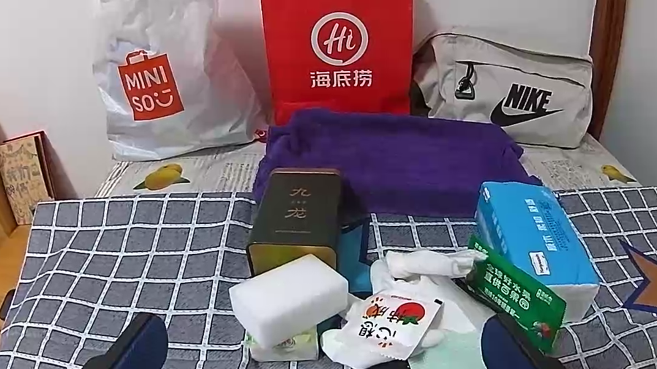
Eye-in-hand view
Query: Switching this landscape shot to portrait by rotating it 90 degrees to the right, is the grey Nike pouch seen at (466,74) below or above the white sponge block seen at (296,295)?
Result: Below.
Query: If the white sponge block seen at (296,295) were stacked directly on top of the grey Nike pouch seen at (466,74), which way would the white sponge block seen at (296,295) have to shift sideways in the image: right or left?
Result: Right.
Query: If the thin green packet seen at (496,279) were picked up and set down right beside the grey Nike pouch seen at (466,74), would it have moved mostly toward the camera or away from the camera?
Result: Away from the camera.
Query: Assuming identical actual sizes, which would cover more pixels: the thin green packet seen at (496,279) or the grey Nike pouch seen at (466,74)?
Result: The thin green packet.
